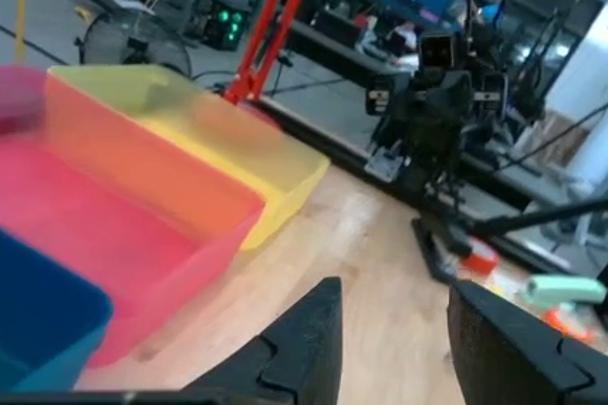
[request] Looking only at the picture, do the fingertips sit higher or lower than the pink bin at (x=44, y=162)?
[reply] The fingertips are lower in the picture.
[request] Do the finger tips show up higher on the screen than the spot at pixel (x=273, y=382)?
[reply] Yes.
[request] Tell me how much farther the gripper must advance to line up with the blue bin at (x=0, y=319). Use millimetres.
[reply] 110 millimetres or so.
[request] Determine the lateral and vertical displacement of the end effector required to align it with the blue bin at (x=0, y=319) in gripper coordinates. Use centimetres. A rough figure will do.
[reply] Move the gripper 20 centimetres left and 8 centimetres down.
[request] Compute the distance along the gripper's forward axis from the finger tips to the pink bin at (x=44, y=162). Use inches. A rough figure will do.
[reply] Around 12 inches to go.
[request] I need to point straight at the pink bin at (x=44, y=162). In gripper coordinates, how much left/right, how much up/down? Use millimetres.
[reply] Aligning the claw with the pink bin at (x=44, y=162) in the tool frame takes 288 millimetres left and 43 millimetres down.
